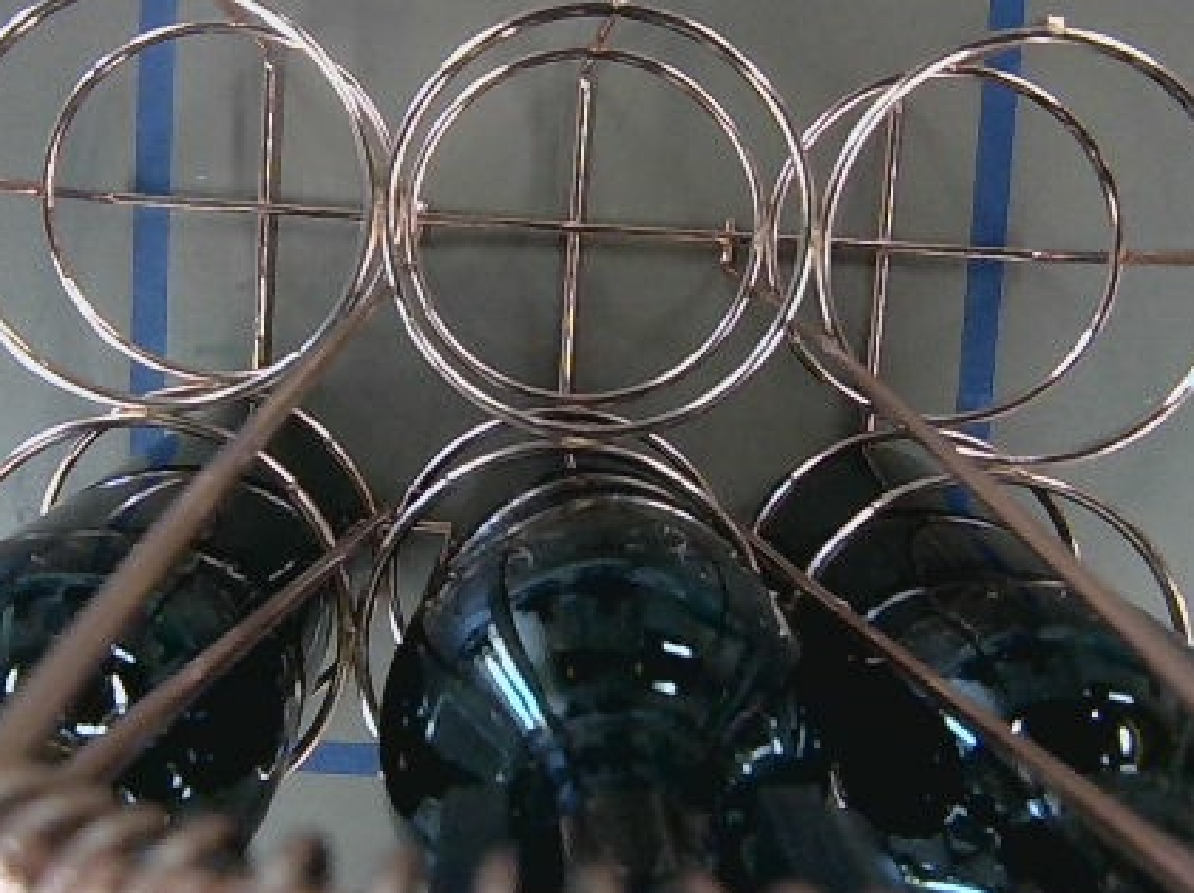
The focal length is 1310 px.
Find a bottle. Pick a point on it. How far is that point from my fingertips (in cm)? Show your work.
Where the fingertips would meet: at (636, 869), depth ~ 16.0 cm
Bottle: at (591, 710), depth ~ 17.5 cm
Forward = object depth - fingertip depth = 17.5 - 16.0 = 1.5 cm
Right of the fingertips ~ -0.5 cm
Down from the fingertips ~ -1.6 cm
Distance = sqrt(forward**2 + right**2 + down**2) = sqrt(1.5**2 + (-0.5)**2 + (-1.6)**2) = 2.2 cm
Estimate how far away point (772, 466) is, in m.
0.38
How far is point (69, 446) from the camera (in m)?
0.38
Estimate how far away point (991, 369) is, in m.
0.38
